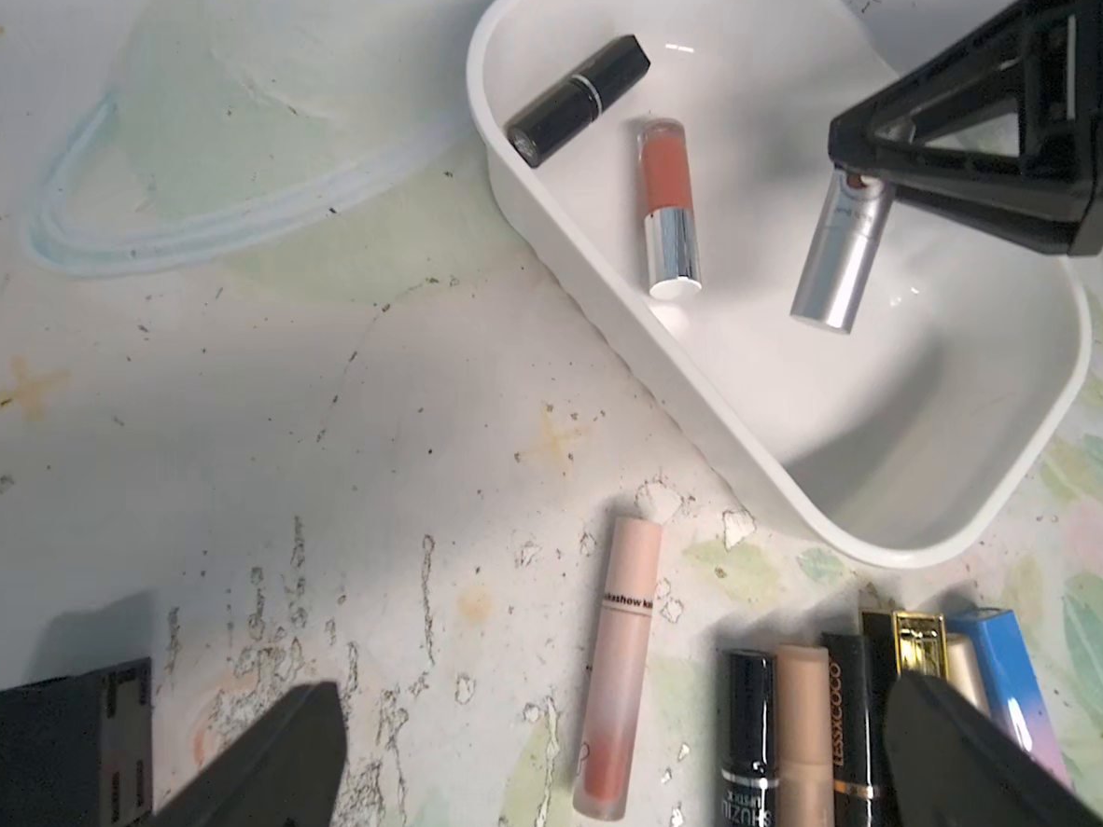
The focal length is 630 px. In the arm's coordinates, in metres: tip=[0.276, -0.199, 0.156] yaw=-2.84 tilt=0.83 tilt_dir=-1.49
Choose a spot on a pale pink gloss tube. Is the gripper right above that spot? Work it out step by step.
Pale pink gloss tube: at (624, 614)
Spot straight below the gripper: (519, 617)
Offset right in the image ≈ 0.037 m
Offset up in the image ≈ 0.001 m
Image right, in the arm's axes = (cos(yaw), sin(yaw)) = (cos(-2.84), sin(-2.84)) = (-0.955, -0.297)
Image up, in the arm's axes = (-sin(yaw), cos(yaw)) = (0.297, -0.955)
Move = offset right × image right + offset up × image up = 0.037 × (-0.955, -0.297) + 0.001 × (0.297, -0.955) = (-0.035, -0.012) m
New position = tip + move = (0.276, -0.199) + (-0.035, -0.012) = (0.241, -0.211) m
Length of the move = √((-0.035)² + (-0.012)²) = 0.037 m
Lined up (within 0.02 m)? 0.037 ≥ 0.02, so no
